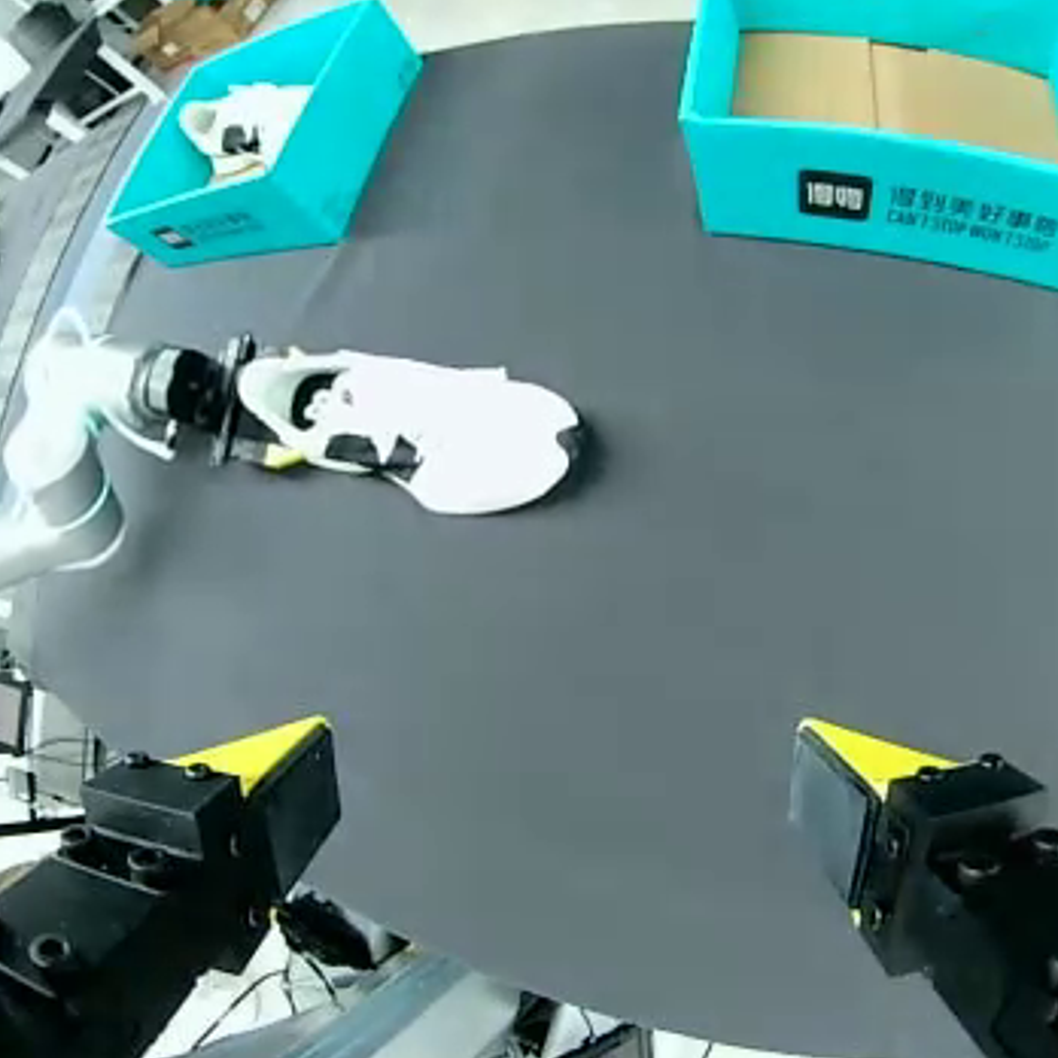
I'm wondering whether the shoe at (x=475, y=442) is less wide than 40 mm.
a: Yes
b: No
b: No
